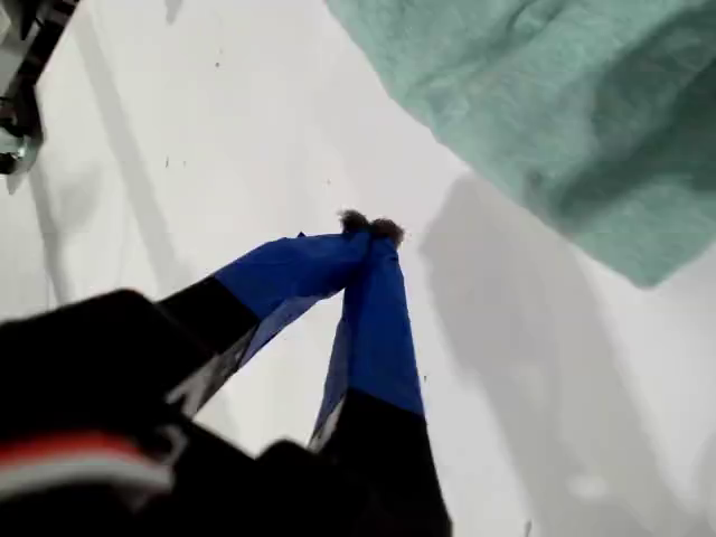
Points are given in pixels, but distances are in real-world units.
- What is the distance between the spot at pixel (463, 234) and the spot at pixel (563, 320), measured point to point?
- Straight line: 5.4 centimetres.
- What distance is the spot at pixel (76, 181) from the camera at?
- About 45.0 centimetres.
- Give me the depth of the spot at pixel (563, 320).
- It's roughly 21.4 centimetres from the lens.
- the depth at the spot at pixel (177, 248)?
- It's 36.0 centimetres away.
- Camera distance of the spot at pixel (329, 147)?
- The camera is 28.1 centimetres from the spot at pixel (329, 147).
